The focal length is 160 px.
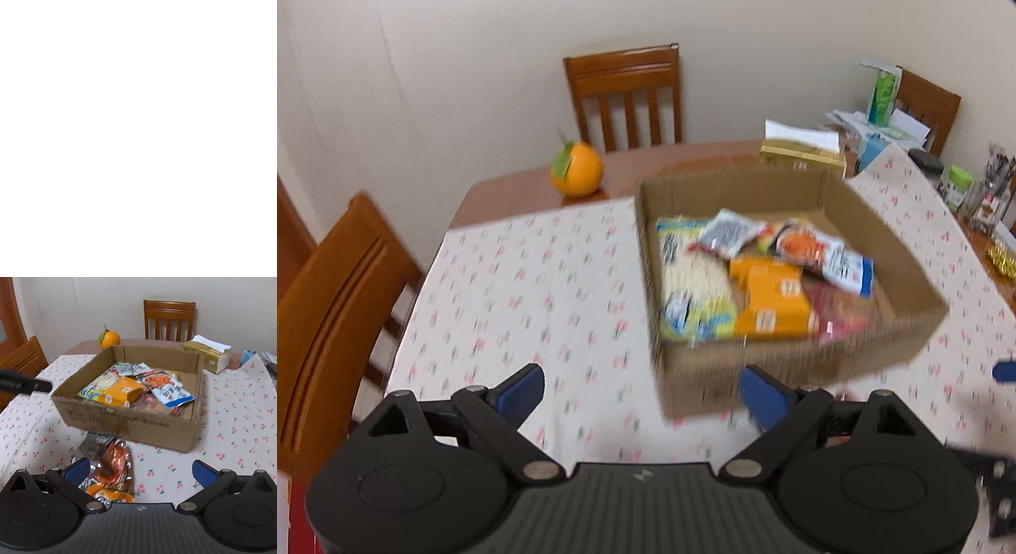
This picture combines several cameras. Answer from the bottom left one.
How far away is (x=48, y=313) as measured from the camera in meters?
1.252

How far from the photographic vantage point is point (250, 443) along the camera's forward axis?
247 millimetres

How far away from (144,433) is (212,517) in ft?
0.647

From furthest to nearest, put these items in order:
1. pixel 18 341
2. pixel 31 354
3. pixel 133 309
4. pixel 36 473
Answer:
1. pixel 18 341
2. pixel 133 309
3. pixel 31 354
4. pixel 36 473

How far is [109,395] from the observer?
11.57 inches

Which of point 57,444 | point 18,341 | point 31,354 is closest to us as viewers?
point 57,444

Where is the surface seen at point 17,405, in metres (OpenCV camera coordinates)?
(-0.372, -0.036, 0.386)

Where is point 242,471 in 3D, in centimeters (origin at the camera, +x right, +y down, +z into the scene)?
(17.4, 9.2, 21.2)

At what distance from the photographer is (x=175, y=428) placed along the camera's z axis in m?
0.212

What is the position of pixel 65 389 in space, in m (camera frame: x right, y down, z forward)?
(-0.146, -0.053, 0.293)

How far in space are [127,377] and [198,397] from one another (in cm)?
17.8

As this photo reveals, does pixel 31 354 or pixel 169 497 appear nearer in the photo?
pixel 169 497

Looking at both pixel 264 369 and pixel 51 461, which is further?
pixel 264 369

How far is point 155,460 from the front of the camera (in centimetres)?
24.6

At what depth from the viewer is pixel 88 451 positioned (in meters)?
0.235

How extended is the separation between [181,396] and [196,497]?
256 mm

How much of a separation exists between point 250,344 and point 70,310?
1.649 metres

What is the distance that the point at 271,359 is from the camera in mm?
754

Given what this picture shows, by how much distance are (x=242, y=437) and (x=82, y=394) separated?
339mm

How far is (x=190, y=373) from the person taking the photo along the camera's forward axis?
401 mm

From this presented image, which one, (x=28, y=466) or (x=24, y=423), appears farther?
(x=24, y=423)

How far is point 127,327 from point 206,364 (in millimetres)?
1053

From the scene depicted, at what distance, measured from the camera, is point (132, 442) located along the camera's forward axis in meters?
0.274
